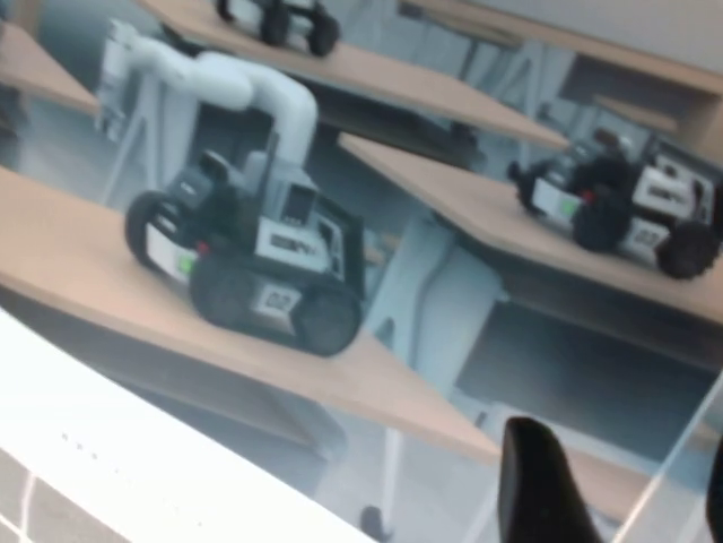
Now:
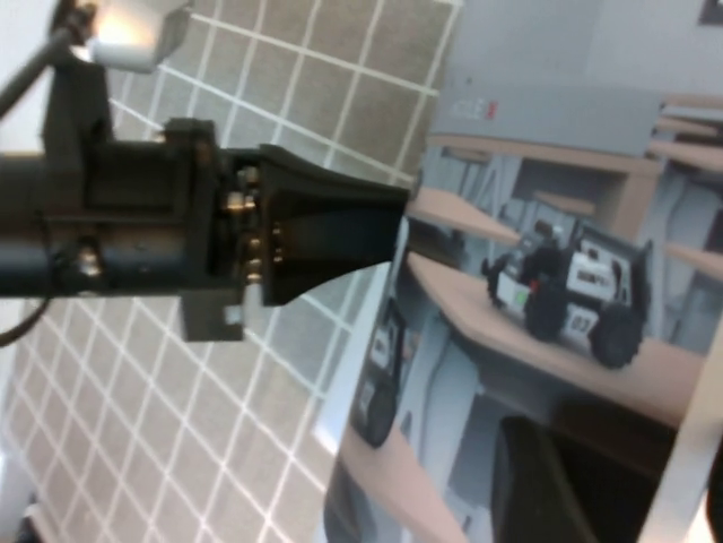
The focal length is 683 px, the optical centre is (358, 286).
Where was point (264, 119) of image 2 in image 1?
out of view
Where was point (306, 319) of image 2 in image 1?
out of view
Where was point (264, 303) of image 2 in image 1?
out of view
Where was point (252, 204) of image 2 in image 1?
out of view
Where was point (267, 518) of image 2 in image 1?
out of view
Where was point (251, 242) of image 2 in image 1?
out of view
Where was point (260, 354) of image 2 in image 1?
out of view
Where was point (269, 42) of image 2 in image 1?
out of view
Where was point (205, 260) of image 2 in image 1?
out of view
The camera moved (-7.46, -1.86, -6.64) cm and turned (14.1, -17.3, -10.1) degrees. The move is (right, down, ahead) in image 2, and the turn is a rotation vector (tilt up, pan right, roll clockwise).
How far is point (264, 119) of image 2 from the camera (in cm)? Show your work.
Same point in image 1: out of view, so can't triangulate
Depth by eye ~ 37.3 cm
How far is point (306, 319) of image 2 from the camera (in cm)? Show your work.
Same point in image 1: out of view, so can't triangulate
Depth by eye ~ 35.2 cm
